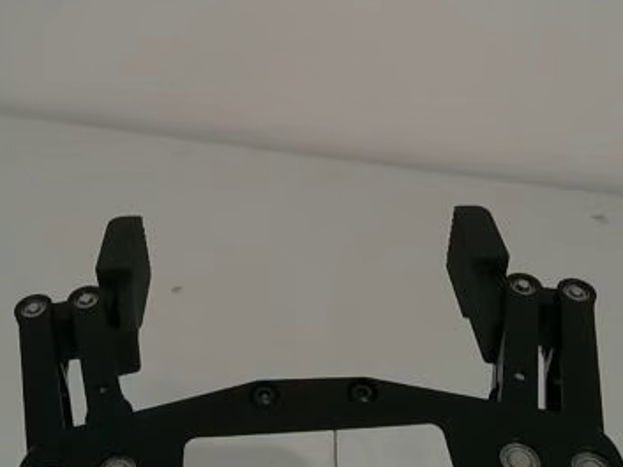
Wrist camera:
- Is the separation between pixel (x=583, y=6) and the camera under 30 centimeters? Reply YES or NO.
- NO
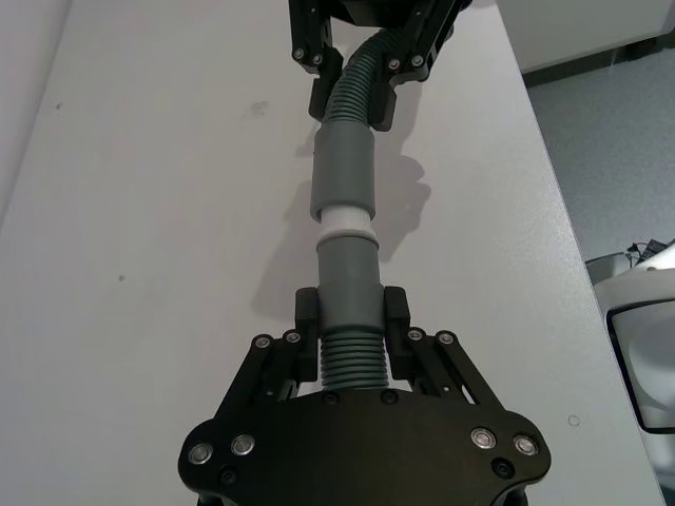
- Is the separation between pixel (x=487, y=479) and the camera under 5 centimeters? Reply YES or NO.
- NO
